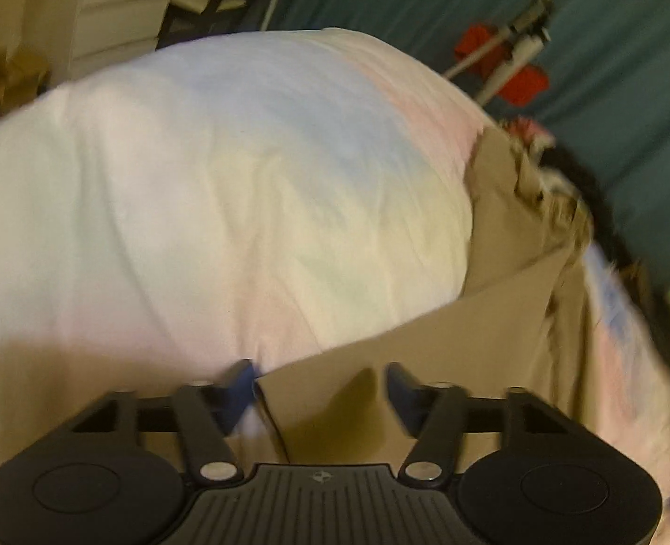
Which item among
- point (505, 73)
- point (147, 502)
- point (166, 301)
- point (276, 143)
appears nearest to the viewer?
point (147, 502)

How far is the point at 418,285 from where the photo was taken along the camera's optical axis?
256mm

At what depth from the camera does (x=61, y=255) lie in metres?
0.123

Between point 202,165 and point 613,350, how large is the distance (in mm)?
730

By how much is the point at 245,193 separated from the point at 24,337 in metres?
0.144

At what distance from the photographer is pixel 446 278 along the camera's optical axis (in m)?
0.279

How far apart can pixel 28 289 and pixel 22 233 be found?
0.030 m

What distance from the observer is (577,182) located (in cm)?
110.3

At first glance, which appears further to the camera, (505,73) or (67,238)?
(505,73)

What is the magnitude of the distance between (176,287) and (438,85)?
1.986 feet

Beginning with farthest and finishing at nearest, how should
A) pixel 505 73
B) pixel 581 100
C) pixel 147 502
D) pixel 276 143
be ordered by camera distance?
pixel 581 100 → pixel 505 73 → pixel 276 143 → pixel 147 502

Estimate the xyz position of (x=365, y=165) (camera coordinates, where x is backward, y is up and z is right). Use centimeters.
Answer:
(-29.8, 9.3, 2.7)

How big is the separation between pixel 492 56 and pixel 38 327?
1.294 m

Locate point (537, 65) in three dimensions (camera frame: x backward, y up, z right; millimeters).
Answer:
(-1184, 939, 925)

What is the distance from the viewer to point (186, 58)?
0.766 feet

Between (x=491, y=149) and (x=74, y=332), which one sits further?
(x=491, y=149)

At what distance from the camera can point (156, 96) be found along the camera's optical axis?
191 mm

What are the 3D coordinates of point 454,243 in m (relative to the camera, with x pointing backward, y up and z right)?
(-0.313, 0.027, 0.111)

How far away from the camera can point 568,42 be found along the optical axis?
3.419 feet

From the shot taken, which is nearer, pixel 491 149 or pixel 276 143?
pixel 276 143

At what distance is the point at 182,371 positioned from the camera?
0.454 ft

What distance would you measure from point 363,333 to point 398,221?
0.390 ft

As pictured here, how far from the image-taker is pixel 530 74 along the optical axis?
98.0 cm
